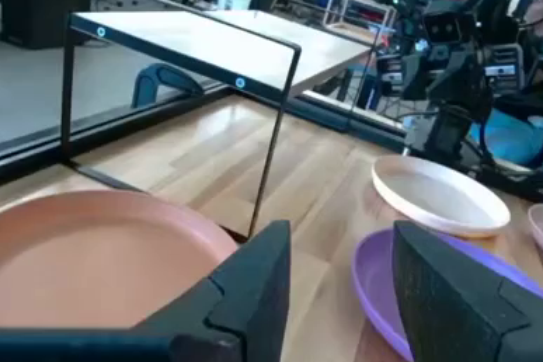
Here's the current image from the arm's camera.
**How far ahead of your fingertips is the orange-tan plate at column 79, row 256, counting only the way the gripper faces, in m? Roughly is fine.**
0.19 m

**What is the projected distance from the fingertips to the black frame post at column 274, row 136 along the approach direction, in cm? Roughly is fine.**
24 cm

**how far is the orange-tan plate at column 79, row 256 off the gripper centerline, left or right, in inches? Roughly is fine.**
left: 7 in

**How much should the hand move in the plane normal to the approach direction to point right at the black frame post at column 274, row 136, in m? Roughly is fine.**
left: 0.04 m / down: 0.05 m

